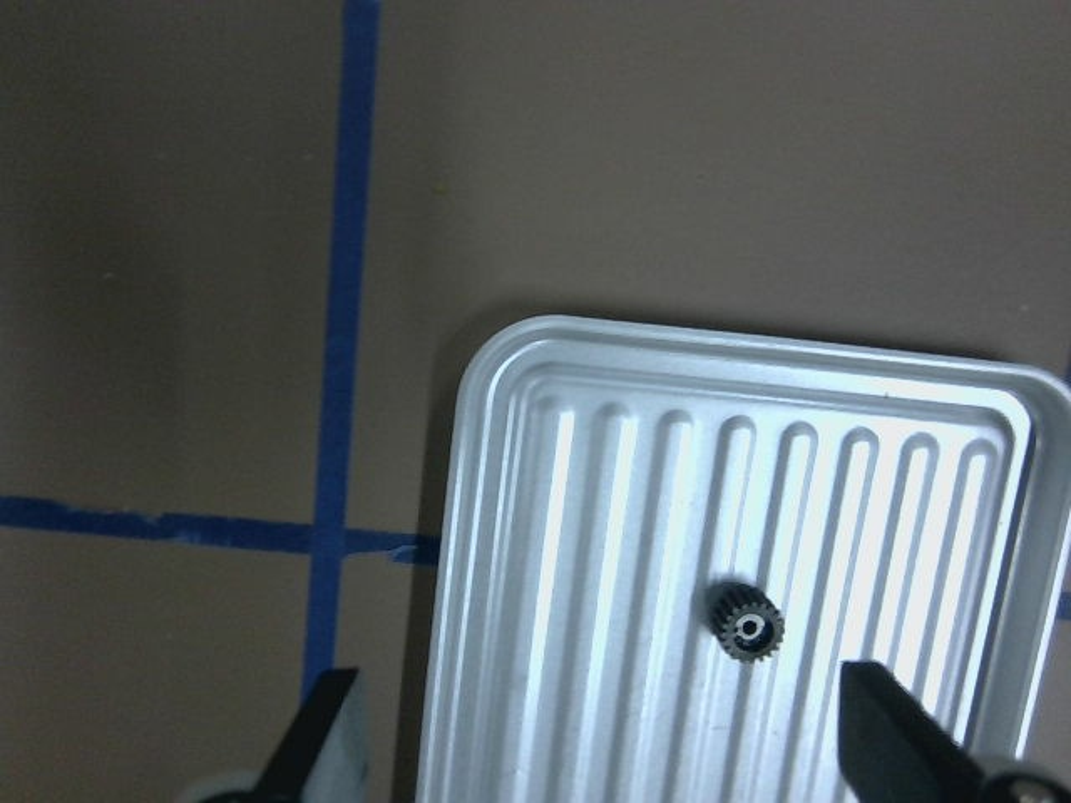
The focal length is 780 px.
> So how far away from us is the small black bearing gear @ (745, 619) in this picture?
The camera is 24.9cm from the small black bearing gear @ (745, 619).
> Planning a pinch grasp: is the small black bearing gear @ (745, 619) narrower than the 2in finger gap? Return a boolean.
true
